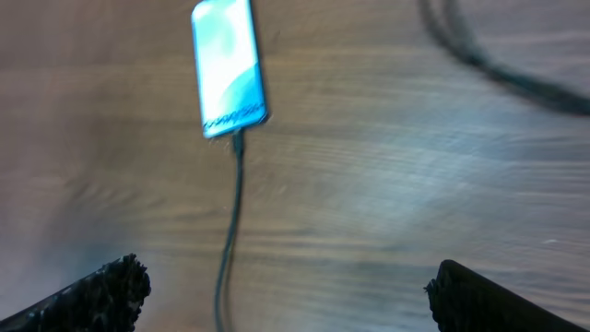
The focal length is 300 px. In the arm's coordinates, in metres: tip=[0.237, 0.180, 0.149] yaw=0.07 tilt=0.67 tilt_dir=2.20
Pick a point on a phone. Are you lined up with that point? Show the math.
Phone: pixel (226, 50)
Spot straight below the gripper: (369, 231)
Offset right in the picture ≈ -0.142 m
Offset up in the picture ≈ 0.179 m
Picture right, in the arm's axes = (cos(yaw), sin(yaw)) = (cos(0.07), sin(0.07)) = (0.998, 0.070)
Picture up, in the arm's axes = (-sin(yaw), cos(yaw)) = (-0.070, 0.998)
Move = offset right * picture right + offset up * picture up = -0.142 * (0.998, 0.070) + 0.179 * (-0.070, 0.998) = (-0.154, 0.169) m
Target = tip + move = (0.237, 0.180) + (-0.154, 0.169) = (0.083, 0.349) m
Length of the move = sqrt((-0.154)^2 + 0.169^2) = 0.229 m
Lined up (within 0.02 m)? 0.229 >= 0.02, so no
